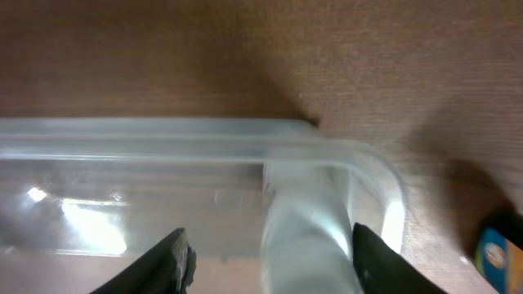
Quick one: lateral offset from the jaws to the container at (111, 180)? (in m) Roughly is fine. Reply in plain English.
Answer:
That's 0.11 m to the left.
Along the gripper's pointing direction, would the container at (111, 180) lie beyond a 0.19 m advance? Yes or no?
Answer:
no
